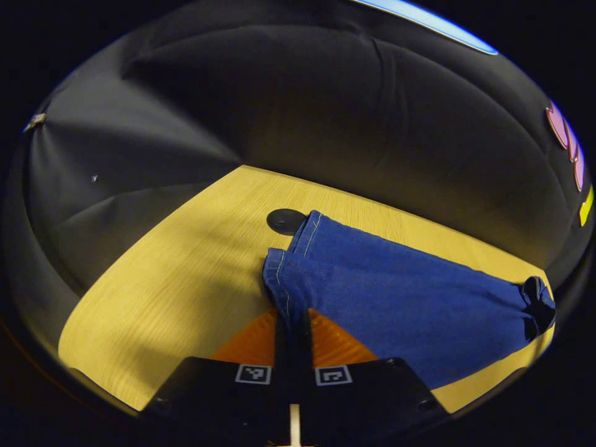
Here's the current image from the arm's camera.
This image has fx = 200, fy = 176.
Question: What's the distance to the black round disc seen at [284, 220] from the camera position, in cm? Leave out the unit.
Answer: 24

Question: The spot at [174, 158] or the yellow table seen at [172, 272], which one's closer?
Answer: yellow table seen at [172, 272]

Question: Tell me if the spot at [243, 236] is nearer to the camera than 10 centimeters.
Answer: no

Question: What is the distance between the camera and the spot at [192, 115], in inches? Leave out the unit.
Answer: 10

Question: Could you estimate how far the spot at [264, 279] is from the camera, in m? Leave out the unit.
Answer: 0.16

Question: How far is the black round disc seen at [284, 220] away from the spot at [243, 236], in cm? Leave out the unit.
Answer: 6

